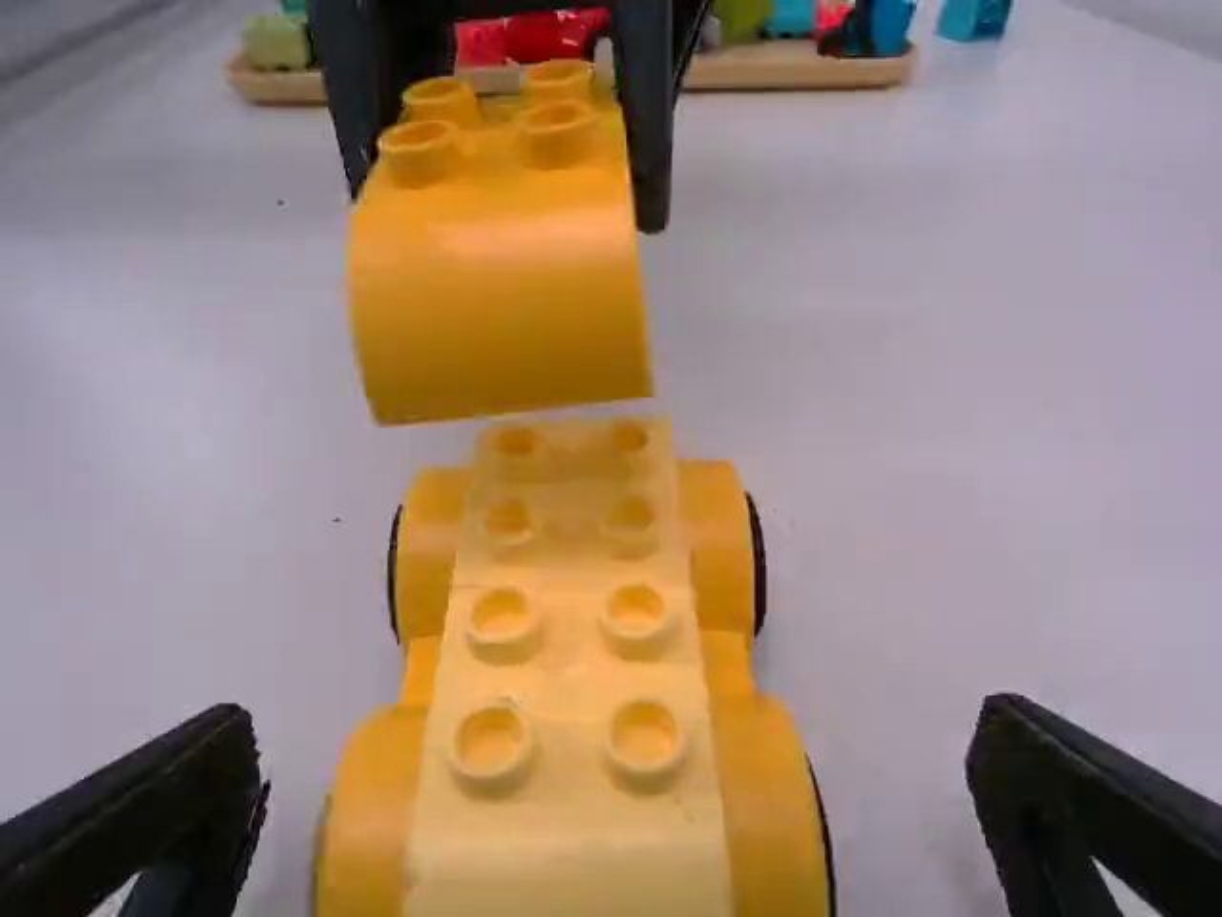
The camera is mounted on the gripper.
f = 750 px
If the wheel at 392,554 and the curved yellow block at 493,272 were towed in a line straight toward the camera, would the curved yellow block at 493,272 be in front?
yes
Sweeping your eyes across from the left edge, would the wheel be seen after or before the midpoint?
before
Does the curved yellow block at 493,272 miss out on being the more distant of it and the wheel from the lens?
yes
